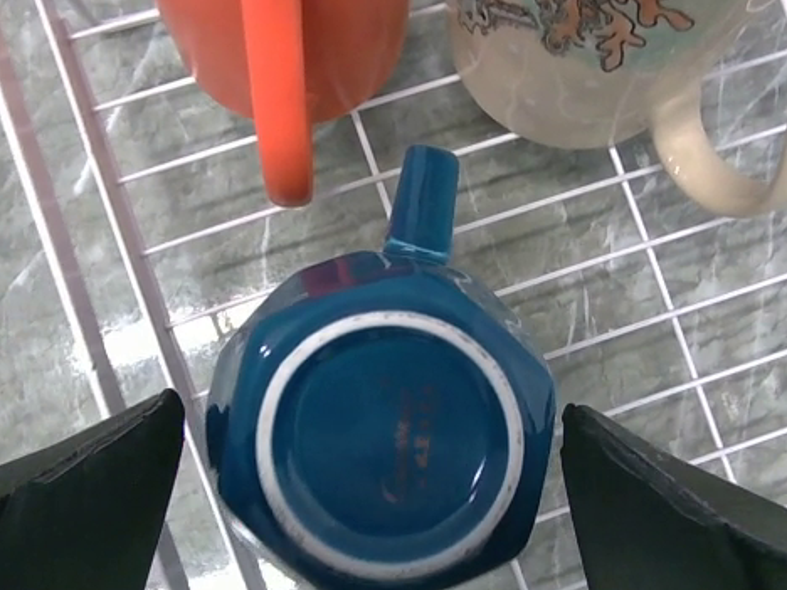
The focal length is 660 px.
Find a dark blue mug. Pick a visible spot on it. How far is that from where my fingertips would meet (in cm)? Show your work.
Where the fingertips would meet: pixel (371, 415), depth ≈ 14.9 cm
Dark blue mug: pixel (384, 441), depth ≈ 11.4 cm
Ahead = object depth − fingertip depth = 11.4 − 14.9 = -3.5 cm
Right of the fingertips ≈ 0.4 cm
Down from the fingertips ≈ 0.0 cm
Distance = √(ahead² + right² + down²) = √((-3.5)² + 0.4² + 0.0²) = 3.5 cm
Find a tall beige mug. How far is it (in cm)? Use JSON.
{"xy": [617, 31], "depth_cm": 16.4}
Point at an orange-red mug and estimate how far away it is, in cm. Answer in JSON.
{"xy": [274, 15], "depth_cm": 14.6}
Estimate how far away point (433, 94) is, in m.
0.28
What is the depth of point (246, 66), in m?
0.18
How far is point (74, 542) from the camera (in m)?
0.10
